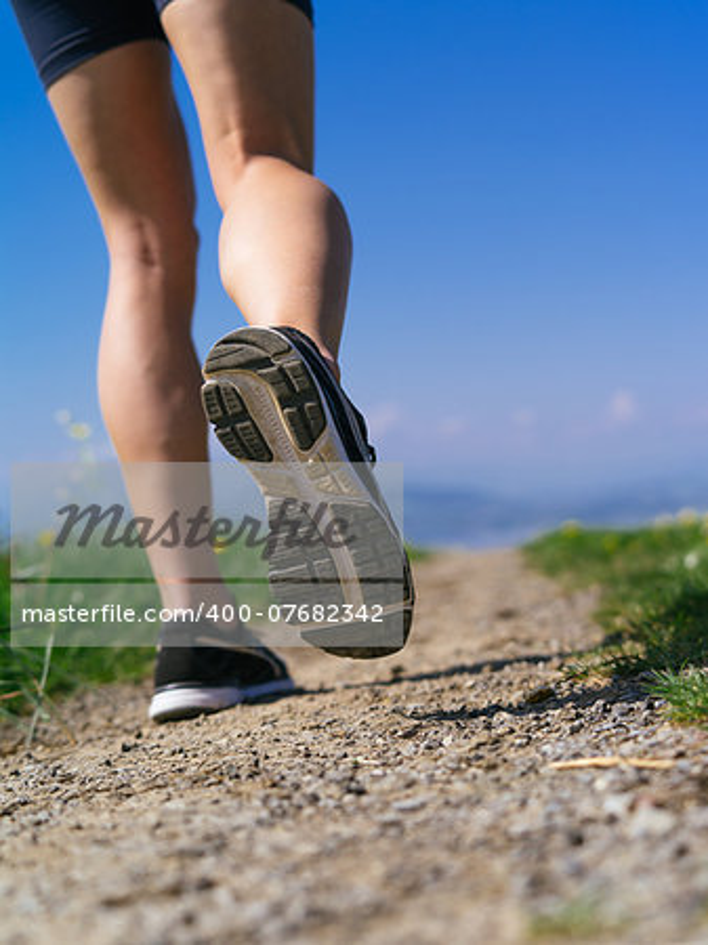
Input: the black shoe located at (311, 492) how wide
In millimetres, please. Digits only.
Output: 83
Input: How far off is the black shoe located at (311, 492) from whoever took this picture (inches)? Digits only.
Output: 39.3
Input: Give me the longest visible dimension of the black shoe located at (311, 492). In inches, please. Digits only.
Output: 9.8
